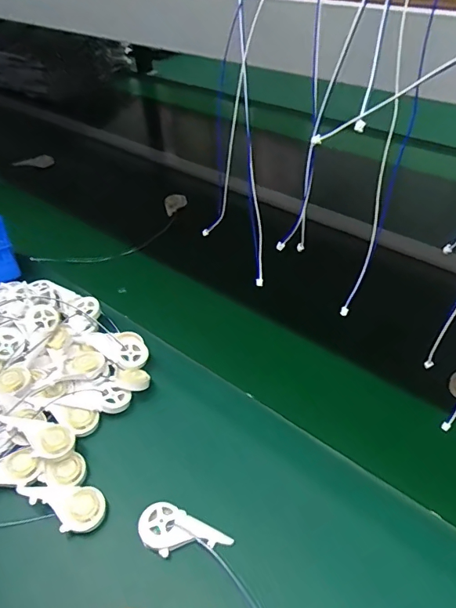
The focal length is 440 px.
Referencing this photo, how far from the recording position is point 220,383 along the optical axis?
0.577m

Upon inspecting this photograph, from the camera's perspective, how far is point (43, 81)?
1.388m

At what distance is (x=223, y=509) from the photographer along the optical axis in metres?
0.465

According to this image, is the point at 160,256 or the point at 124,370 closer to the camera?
the point at 124,370

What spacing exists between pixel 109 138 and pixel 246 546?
4.263 feet

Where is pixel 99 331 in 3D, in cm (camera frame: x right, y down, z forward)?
(-19.0, 4.0, 64.7)

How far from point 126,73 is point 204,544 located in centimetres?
172.7

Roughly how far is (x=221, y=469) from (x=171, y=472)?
0.182 feet

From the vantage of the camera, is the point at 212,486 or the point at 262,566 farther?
the point at 212,486

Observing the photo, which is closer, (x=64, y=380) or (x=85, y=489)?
(x=85, y=489)

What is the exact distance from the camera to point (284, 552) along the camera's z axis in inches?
17.44

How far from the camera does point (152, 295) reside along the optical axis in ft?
2.497

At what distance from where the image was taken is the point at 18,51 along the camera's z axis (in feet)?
4.254

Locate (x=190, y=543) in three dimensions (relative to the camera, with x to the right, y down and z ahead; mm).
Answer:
(-38, 243, 444)

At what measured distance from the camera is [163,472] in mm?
493

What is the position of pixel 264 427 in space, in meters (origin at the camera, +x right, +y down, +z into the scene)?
(0.043, 0.146, 0.519)

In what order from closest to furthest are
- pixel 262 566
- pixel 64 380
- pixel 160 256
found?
pixel 262 566, pixel 64 380, pixel 160 256

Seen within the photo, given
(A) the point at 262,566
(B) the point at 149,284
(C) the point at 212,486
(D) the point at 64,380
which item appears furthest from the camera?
(B) the point at 149,284

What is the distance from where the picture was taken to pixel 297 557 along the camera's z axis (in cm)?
44.0

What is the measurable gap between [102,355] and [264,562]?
324mm

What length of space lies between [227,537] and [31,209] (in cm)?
86.0

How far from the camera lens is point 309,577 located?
43.1 cm

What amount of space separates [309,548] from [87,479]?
25.2 cm
